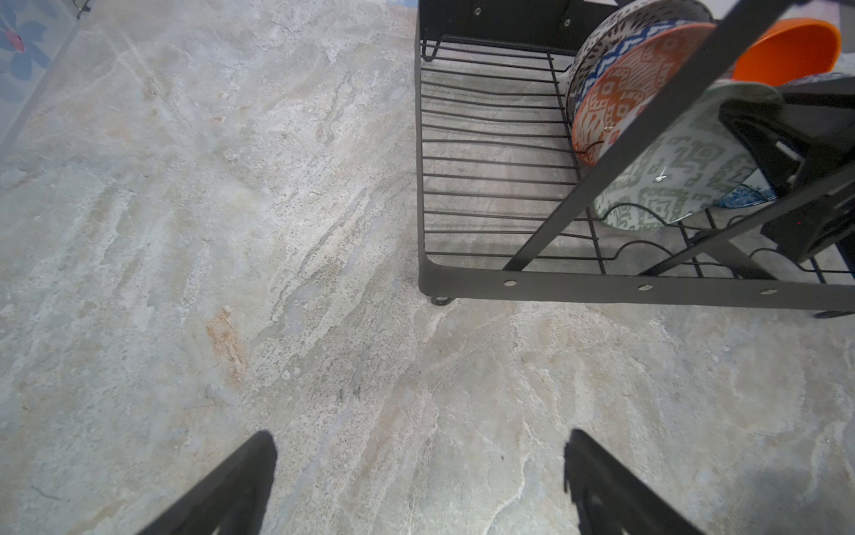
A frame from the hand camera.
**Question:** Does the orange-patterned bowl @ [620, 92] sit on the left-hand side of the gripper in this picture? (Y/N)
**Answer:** N

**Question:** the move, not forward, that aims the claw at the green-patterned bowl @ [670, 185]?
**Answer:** right 22 centimetres, up 3 centimetres

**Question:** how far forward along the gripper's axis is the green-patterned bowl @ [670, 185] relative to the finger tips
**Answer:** about 20 centimetres

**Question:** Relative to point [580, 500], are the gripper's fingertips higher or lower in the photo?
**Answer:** higher

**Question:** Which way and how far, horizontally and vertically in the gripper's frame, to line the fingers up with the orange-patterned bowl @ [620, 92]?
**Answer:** right 16 centimetres, up 10 centimetres

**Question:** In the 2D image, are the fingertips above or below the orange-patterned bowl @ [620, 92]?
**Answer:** below

